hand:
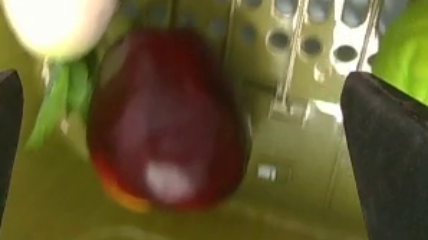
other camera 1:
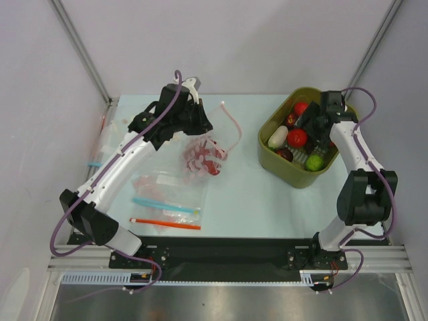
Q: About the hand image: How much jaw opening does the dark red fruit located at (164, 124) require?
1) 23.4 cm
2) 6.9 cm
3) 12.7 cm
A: 2
